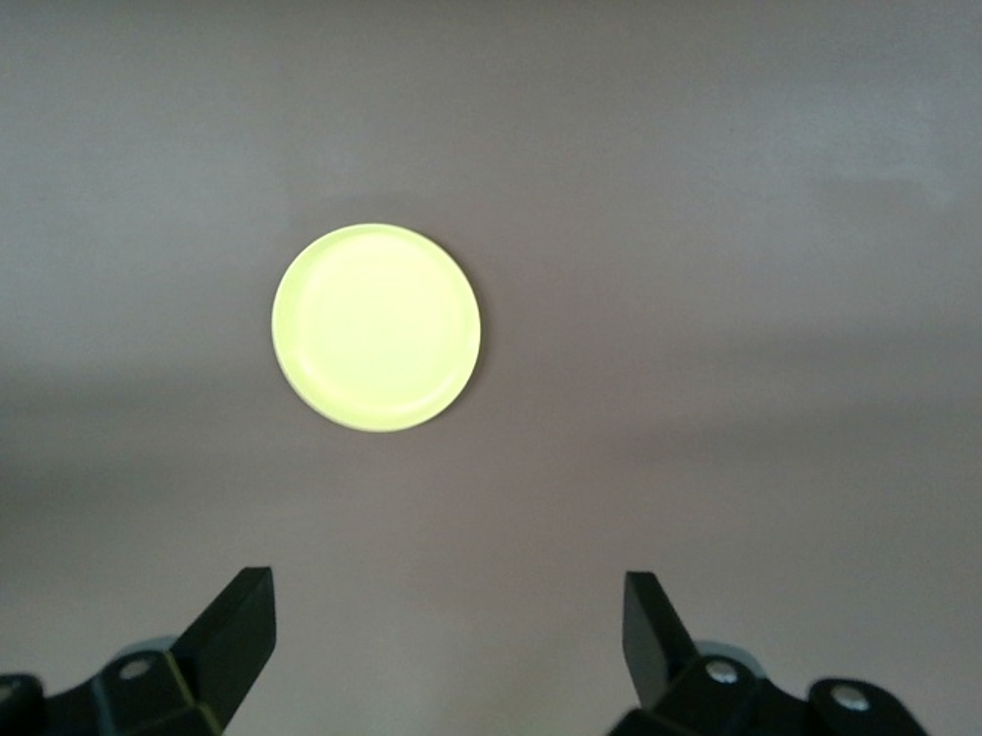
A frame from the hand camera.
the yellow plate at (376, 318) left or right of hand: left
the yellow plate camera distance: 0.538 meters
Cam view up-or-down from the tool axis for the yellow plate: up
